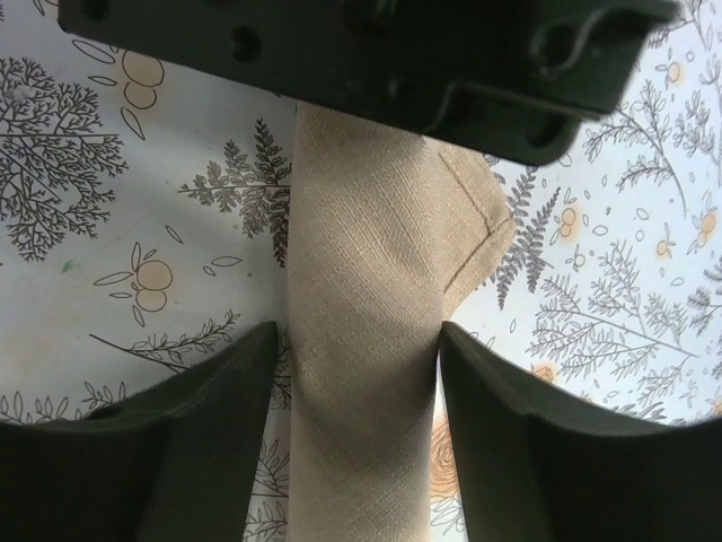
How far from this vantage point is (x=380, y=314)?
0.432ft

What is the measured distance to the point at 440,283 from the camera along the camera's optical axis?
5.64 inches

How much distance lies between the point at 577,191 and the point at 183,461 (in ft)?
0.652

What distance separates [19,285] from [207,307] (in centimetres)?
5.1

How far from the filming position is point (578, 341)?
229 millimetres

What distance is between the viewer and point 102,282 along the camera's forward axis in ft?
0.428

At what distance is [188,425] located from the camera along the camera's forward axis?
0.074 m

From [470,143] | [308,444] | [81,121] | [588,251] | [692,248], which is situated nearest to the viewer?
[470,143]

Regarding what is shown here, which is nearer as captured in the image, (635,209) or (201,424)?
(201,424)

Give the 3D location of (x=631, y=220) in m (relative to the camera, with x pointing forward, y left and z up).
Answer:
(0.226, -0.139, 0.028)

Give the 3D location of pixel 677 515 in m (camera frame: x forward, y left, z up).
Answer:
(0.042, -0.030, -0.023)

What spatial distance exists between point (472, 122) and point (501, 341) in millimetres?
161

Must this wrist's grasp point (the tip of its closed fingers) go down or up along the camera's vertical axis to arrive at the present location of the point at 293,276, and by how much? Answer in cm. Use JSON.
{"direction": "up", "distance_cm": 1.9}

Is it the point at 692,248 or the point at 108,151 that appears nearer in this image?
the point at 108,151

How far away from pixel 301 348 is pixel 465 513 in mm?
64

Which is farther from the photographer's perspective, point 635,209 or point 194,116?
point 635,209

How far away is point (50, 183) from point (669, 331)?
31.1 centimetres

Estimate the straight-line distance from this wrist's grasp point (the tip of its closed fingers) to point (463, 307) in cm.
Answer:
6.1

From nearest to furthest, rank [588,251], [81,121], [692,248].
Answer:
[81,121] < [588,251] < [692,248]

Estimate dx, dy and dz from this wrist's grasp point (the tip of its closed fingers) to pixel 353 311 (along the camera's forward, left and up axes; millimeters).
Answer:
(-18, 1, 9)

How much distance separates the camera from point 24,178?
0.117m

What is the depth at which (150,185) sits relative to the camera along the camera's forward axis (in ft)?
0.428

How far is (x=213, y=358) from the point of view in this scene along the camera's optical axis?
0.358 ft

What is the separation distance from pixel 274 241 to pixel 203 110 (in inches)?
1.80

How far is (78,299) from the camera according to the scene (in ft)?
0.422

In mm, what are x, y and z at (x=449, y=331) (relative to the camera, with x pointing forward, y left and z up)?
(135, -27, -17)

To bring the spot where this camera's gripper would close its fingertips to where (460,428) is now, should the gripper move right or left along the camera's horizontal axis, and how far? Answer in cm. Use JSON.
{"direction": "right", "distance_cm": 2.7}
